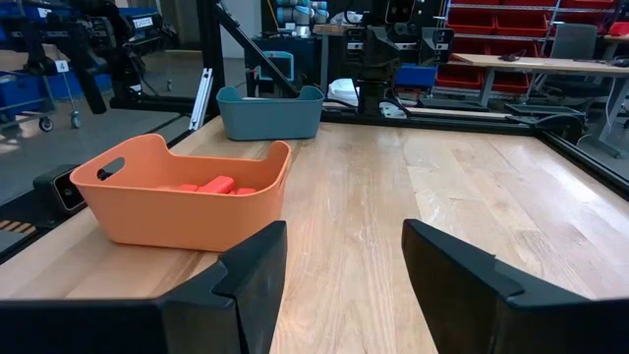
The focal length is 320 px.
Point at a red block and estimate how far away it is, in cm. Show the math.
Location: (221, 185)
Endpoints: (204, 184), (234, 184)
Apparent size = 234 - 204 = 30 px
Physical size ≈ 3.5 cm
Depth = focal length · physical size / apparent size = 320 · 3.5 / 30 = 37.3 cm
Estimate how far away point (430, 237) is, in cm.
9.0
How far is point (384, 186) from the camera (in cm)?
46.9
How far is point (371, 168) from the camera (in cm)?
52.1
